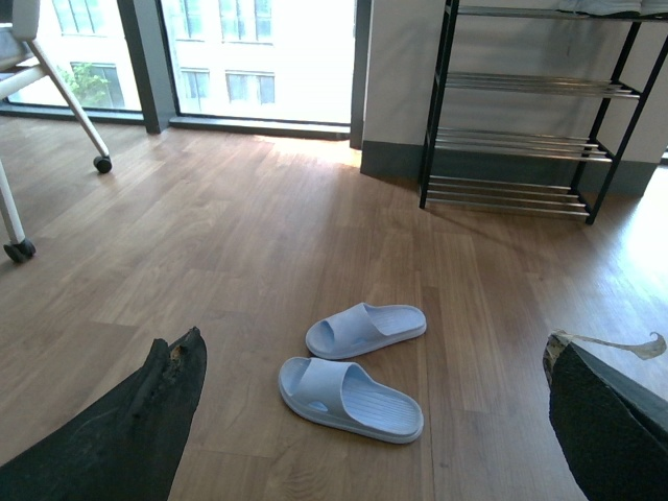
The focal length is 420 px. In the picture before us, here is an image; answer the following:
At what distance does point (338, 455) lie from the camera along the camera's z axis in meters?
0.602

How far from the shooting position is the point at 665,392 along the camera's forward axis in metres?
0.678

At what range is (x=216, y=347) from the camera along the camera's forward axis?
2.509 feet

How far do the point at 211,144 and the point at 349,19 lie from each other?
0.746 m

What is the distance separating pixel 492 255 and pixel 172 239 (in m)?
0.814

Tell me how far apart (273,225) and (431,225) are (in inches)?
17.03

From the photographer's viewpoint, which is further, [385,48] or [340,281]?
[385,48]

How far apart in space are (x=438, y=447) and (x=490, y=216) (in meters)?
0.758

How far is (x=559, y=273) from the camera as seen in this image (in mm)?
952

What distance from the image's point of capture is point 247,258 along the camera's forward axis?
1010 millimetres

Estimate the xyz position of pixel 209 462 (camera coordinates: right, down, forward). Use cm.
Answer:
(-17.7, 29.4, 58.9)

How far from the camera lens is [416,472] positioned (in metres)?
0.579

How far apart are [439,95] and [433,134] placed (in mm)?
120

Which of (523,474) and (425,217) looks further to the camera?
(425,217)

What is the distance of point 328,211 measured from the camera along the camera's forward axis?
121.9 cm

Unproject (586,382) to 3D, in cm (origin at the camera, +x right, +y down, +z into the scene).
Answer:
(5.2, 2.6, 8.4)

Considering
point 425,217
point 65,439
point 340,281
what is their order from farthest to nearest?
point 425,217 > point 340,281 > point 65,439

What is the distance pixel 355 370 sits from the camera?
0.684m

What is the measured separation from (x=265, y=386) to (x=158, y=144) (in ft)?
4.512

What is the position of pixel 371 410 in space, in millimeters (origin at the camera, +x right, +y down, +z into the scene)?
(58, 239, 646)

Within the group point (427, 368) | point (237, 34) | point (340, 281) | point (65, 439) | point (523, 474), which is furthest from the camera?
point (237, 34)

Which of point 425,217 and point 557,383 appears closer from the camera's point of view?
point 557,383

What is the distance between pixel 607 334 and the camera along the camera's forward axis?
31.11 inches
